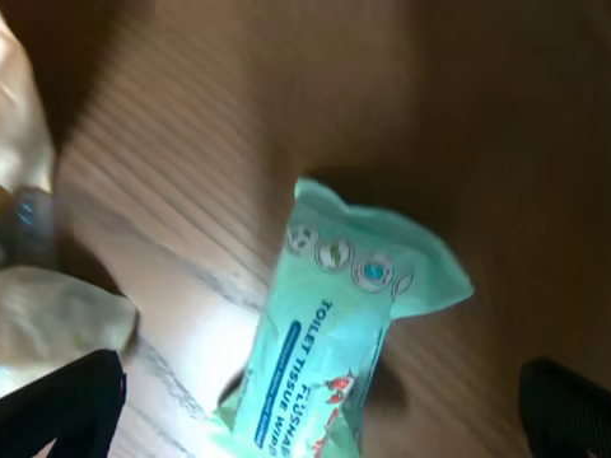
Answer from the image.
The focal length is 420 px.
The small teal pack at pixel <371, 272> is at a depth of 6 inches.
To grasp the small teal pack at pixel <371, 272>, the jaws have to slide right.
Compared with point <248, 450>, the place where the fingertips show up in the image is higher.
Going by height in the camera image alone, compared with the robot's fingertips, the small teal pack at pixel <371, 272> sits higher.
